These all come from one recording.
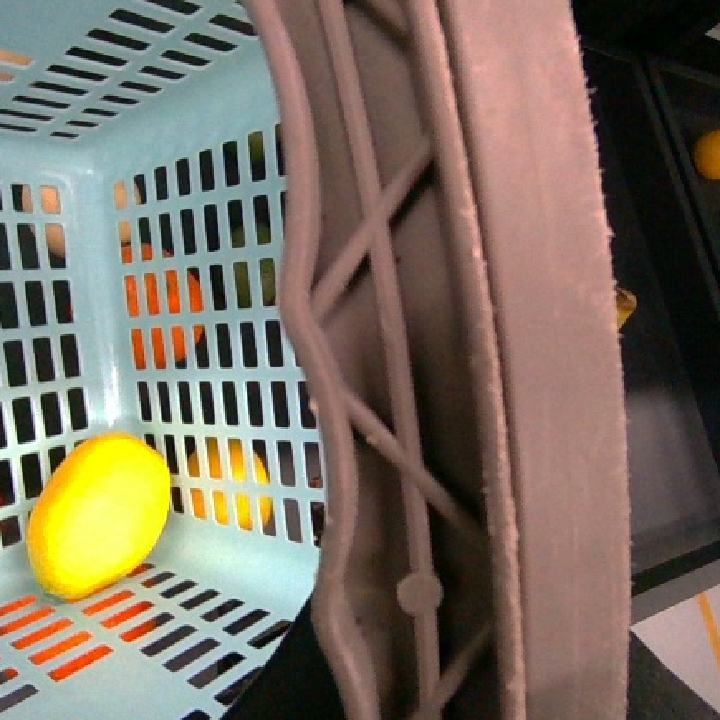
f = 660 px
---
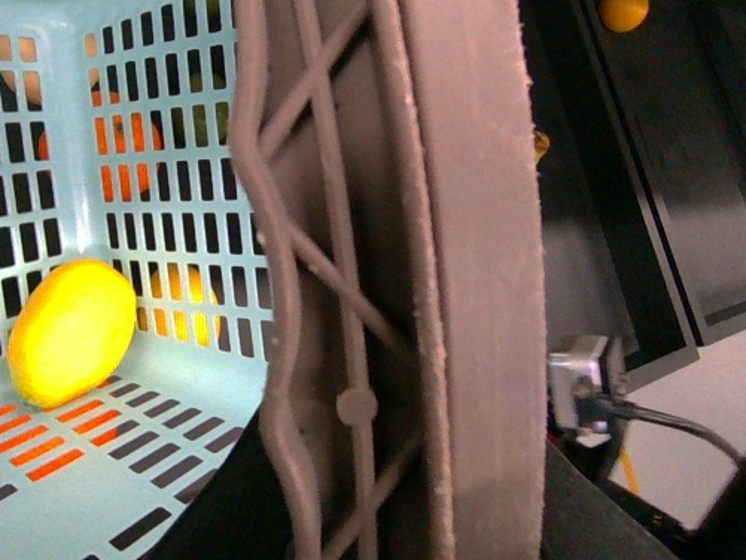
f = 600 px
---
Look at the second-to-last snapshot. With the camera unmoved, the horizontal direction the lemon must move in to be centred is left.
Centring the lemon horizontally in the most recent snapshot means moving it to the right.
